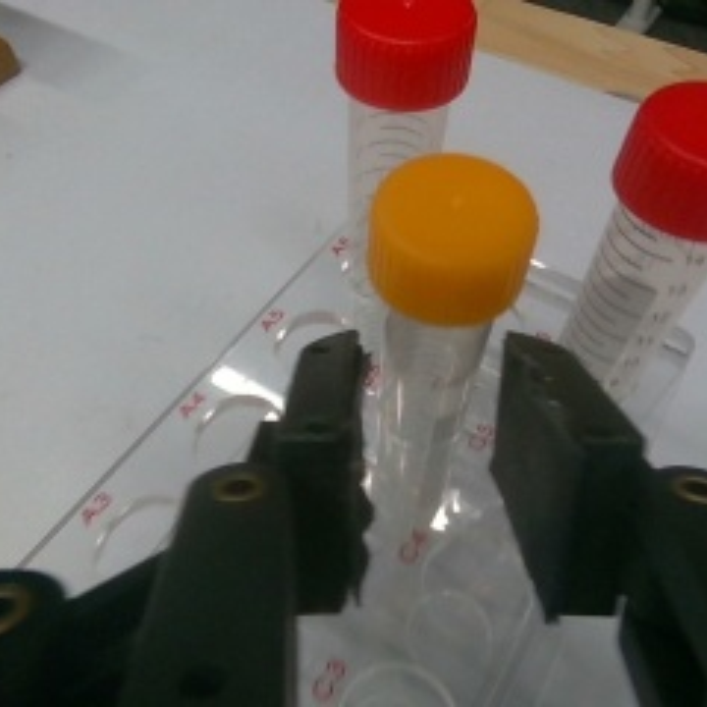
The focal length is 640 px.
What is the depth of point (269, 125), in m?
0.28
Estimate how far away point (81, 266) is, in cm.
23.3
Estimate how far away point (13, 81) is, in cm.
29.7
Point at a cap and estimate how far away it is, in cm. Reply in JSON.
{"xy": [452, 219], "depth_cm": 6.3}
